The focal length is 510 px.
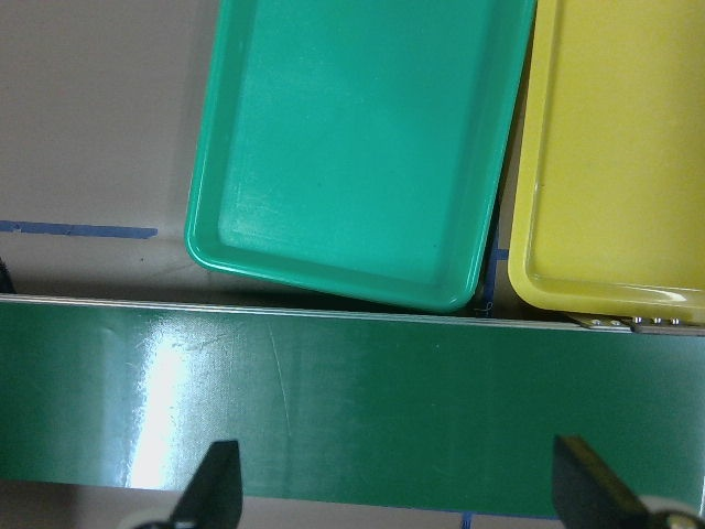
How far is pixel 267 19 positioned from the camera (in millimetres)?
440

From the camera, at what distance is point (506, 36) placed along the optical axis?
0.421m

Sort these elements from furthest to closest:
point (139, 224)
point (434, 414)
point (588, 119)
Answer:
1. point (139, 224)
2. point (588, 119)
3. point (434, 414)

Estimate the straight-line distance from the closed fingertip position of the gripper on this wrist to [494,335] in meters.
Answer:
0.247

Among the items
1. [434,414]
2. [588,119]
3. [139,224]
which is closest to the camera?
[434,414]

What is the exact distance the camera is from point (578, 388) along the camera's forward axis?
1.276 feet

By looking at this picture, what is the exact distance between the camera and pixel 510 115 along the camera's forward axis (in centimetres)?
41.6

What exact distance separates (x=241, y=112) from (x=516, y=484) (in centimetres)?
38.0

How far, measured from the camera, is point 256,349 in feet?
1.304

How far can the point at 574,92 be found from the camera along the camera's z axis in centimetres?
43.4

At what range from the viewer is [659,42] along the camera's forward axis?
1.406ft

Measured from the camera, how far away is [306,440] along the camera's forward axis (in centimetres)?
40.2

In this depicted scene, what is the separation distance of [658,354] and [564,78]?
23.6cm

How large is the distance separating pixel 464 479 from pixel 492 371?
89mm

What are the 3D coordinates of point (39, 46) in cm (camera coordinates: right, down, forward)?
(-28.2, -19.5, 45.4)

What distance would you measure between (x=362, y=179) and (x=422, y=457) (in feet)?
0.773

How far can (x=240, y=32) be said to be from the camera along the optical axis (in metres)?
0.434

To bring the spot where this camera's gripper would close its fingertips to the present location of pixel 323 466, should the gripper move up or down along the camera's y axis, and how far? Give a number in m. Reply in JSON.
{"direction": "down", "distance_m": 0.102}

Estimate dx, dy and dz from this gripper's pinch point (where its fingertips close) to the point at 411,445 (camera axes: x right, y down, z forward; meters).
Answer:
(0.032, 0.083, 0.239)

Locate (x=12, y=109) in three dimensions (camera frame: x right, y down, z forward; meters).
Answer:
(-0.310, -0.140, 0.461)

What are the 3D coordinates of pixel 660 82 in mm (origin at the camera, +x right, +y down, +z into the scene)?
(259, -154, 431)

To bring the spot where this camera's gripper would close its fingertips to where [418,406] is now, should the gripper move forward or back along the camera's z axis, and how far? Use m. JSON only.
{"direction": "forward", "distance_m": 0.236}

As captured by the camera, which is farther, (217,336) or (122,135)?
(122,135)

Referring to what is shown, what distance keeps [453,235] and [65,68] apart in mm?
375

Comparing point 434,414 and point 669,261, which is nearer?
point 434,414

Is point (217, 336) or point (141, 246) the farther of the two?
point (141, 246)

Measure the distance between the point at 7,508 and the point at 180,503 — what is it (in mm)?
520
